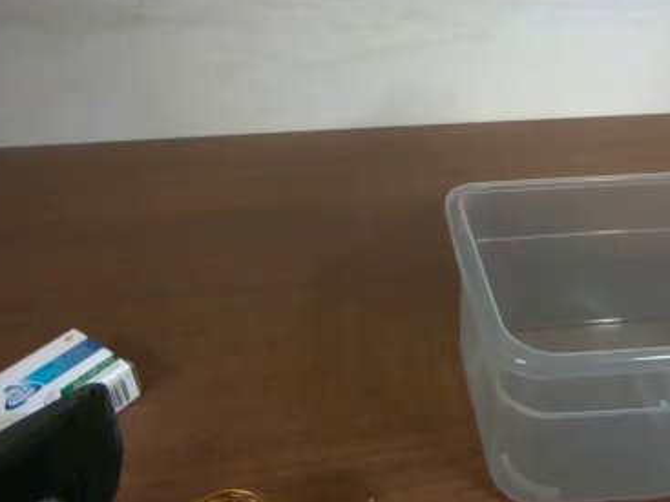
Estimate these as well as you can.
### Would moving right or moving left take the gripper away from the box @ <73, 364>?
right

### In the picture, would the box @ <73, 364> be moved right or left to get to the container @ <654, 282>?
right

### Relative to the photo, should the container @ <654, 282> be pushed down or up so it arrives at the box @ <73, 364>?
down

